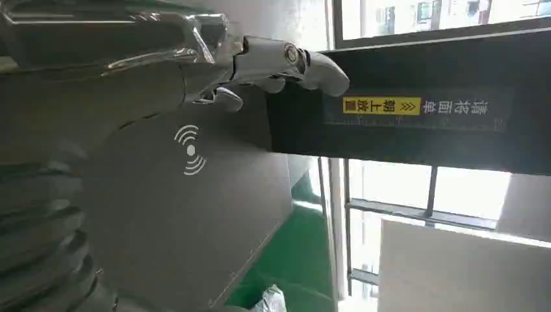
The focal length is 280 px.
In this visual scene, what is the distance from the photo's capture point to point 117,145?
0.240 meters

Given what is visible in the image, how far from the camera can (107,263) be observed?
0.789ft

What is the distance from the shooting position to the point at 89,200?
22.3 cm

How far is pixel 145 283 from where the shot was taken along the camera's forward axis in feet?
0.910

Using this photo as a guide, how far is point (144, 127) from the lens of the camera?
0.263 meters

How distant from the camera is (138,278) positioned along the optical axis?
0.885 feet

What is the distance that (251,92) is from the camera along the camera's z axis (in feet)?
1.360
